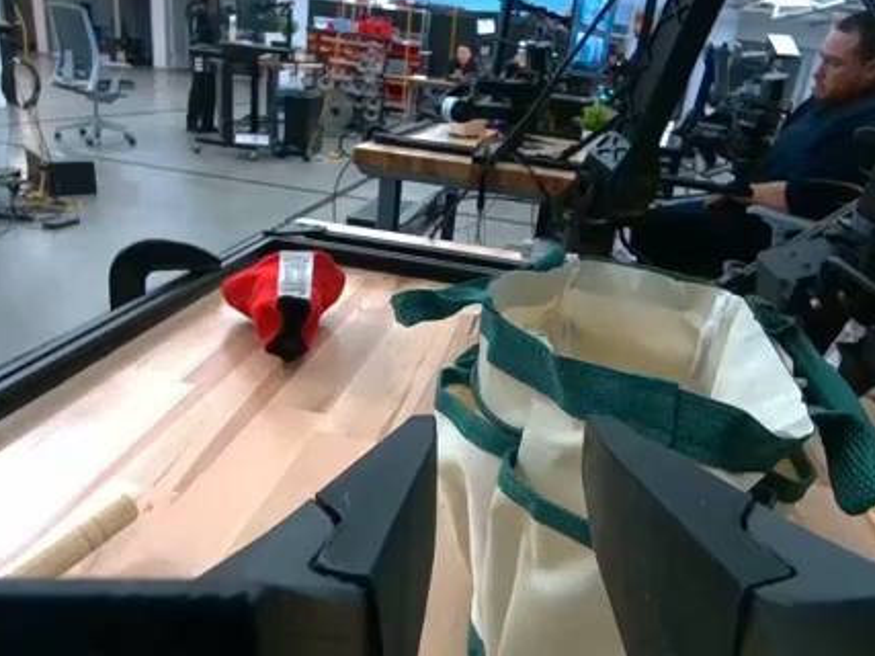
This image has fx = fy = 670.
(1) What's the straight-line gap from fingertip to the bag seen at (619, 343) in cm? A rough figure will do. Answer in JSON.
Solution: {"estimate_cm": 26}
